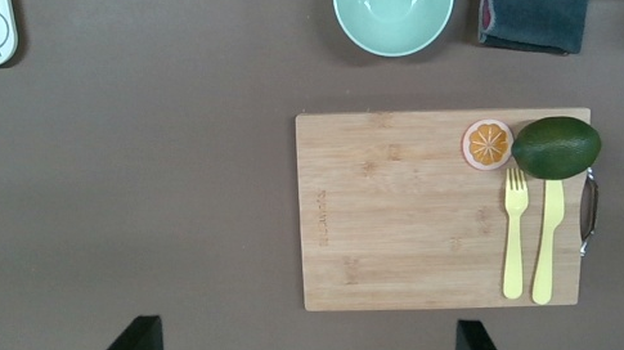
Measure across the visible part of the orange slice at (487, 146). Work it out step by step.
Actual size: about 5.5 cm
Endpoints: (487, 120), (487, 169)
Size in the image = 169 - 120 = 49 px
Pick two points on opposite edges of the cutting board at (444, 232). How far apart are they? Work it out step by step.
Actual size: about 23.8 cm
Endpoints: (442, 111), (446, 308)
Size in the image = sqrt((446 - 442)^2 + (308 - 111)^2) = 197 px
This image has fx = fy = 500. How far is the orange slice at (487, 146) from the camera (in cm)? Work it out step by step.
Distance from the camera = focal length * actual size / size in the image = 500 * 5.5 / 49 = 56.1 cm
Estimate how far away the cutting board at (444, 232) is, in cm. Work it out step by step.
Distance from the camera = focal length * actual size / size in the image = 500 * 23.8 / 197 = 60.4 cm
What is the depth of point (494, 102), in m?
0.562
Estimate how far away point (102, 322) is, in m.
0.620
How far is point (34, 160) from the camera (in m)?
0.584
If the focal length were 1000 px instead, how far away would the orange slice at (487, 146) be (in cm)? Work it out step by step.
Distance from the camera = focal length * actual size / size in the image = 1000 * 5.5 / 49 = 112.2 cm
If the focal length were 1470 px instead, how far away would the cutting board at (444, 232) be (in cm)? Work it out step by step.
Distance from the camera = focal length * actual size / size in the image = 1470 * 23.8 / 197 = 177.6 cm
